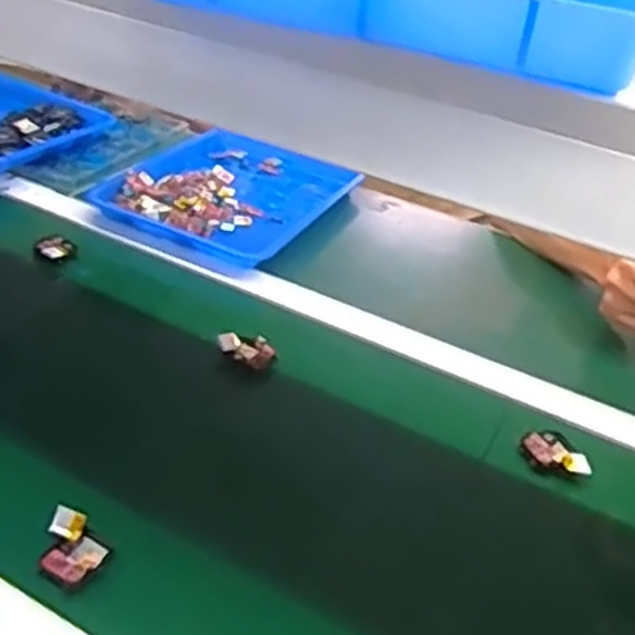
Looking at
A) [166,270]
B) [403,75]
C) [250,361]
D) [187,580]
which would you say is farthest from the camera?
[166,270]

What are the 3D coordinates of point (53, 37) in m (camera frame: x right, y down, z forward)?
(-0.116, -0.123, 0.358)

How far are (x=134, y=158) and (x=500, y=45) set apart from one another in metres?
0.90

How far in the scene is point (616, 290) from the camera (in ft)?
2.86

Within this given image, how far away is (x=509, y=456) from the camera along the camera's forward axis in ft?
2.50

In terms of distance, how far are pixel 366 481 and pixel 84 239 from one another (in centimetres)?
39.4

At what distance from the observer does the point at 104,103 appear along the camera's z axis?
126.1cm

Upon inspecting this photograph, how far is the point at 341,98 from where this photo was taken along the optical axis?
0.33 m

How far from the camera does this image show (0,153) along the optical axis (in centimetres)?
104.4

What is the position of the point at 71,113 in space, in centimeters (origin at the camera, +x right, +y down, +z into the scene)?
(-34.0, -28.4, 114.3)

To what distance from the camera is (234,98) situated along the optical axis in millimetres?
337

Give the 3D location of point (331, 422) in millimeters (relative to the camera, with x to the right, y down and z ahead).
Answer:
(13, 88, 827)

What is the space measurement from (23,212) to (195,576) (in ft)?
1.76

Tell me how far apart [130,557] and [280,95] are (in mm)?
402

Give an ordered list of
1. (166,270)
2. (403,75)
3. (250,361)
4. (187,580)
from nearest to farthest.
(403,75)
(187,580)
(250,361)
(166,270)

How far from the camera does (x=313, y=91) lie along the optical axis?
328mm

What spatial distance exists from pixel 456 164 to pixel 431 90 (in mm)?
32

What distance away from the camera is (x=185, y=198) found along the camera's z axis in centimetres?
100.6

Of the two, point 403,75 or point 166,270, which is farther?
point 166,270

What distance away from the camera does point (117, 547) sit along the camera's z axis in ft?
2.08

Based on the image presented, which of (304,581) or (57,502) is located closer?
(57,502)

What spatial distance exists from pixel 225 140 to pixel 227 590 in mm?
706
